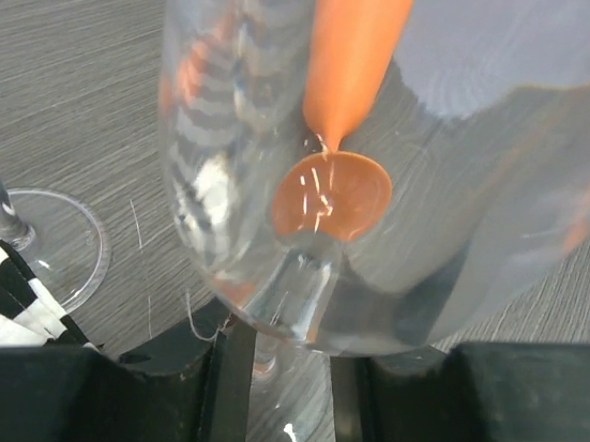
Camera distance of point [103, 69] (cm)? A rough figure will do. Depth: 25 cm.
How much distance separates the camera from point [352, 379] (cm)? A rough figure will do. Close to 8 cm.
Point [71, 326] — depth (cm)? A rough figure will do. Estimated at 15 cm.
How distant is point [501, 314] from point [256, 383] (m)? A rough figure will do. I'd say 0.14 m.
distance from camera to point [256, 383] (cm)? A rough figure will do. 17 cm from the camera.
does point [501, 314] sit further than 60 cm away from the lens No.
